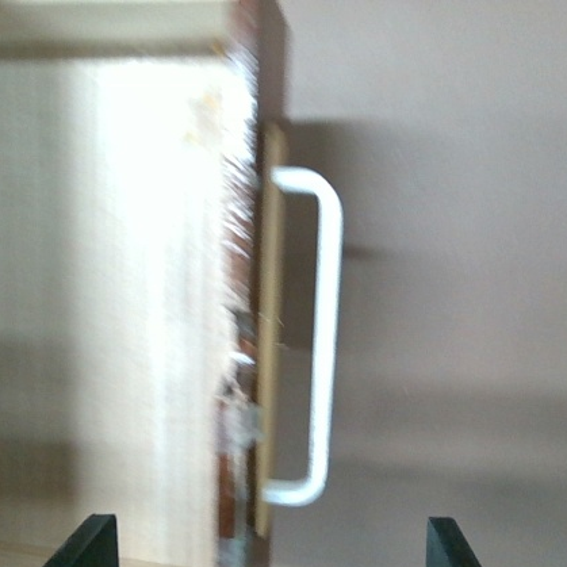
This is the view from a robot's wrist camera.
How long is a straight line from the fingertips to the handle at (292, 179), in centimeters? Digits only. 15.6
